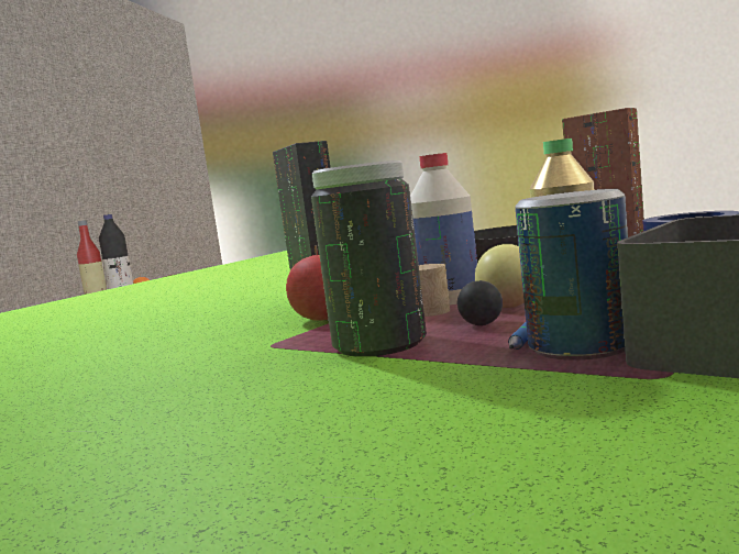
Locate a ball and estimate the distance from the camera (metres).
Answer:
(480,302), 0.543 metres

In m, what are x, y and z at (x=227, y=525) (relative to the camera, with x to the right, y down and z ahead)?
(-0.060, 0.105, 0.272)

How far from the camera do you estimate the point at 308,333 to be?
624 millimetres

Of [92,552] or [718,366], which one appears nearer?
[92,552]

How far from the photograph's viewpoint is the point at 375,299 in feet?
1.626

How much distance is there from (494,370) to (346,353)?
13.3 cm

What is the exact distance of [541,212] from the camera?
0.421 metres

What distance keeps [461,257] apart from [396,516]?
43.3cm

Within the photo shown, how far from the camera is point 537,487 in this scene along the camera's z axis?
268mm

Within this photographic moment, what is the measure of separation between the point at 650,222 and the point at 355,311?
45.9 cm

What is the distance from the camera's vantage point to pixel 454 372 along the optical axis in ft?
1.450

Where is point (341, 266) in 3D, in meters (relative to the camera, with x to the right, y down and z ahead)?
(-0.022, -0.008, 0.498)

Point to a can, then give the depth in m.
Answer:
(572, 273), 0.418 m

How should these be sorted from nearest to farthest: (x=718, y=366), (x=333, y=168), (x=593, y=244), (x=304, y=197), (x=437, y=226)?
(x=718, y=366), (x=593, y=244), (x=333, y=168), (x=437, y=226), (x=304, y=197)

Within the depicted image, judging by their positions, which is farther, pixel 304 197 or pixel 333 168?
pixel 304 197

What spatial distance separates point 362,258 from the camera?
1.612 ft

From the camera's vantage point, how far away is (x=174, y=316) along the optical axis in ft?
2.748

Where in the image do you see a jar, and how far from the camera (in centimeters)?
(368,258), 49.1 centimeters

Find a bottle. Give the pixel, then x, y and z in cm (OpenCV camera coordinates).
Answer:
[444, 223], at (7.8, -5.5, 66.1)

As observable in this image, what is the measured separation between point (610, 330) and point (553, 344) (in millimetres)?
38

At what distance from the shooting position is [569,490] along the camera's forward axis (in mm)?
262
